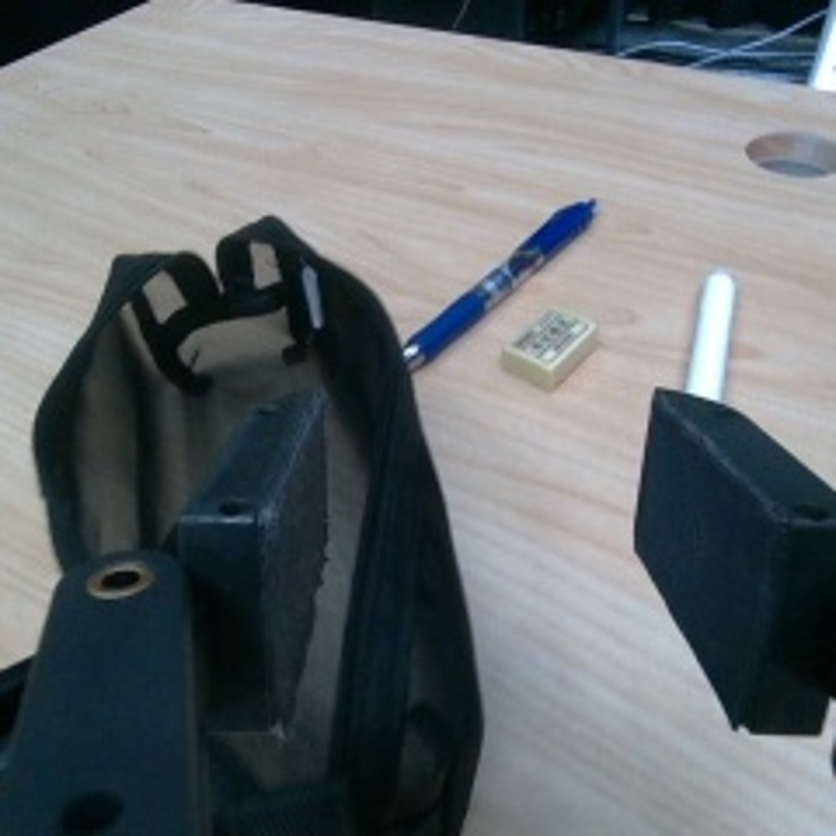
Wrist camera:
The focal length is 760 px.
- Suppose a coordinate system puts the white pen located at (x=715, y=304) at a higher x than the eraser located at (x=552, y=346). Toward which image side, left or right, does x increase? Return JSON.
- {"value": "right"}
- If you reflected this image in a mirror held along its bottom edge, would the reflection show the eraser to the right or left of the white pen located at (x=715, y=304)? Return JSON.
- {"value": "left"}
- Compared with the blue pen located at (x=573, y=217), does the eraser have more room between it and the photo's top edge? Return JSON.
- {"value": "yes"}
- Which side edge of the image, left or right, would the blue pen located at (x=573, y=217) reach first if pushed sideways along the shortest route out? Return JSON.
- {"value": "right"}
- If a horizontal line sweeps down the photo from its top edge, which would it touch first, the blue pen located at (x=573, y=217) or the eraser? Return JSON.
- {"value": "the blue pen"}
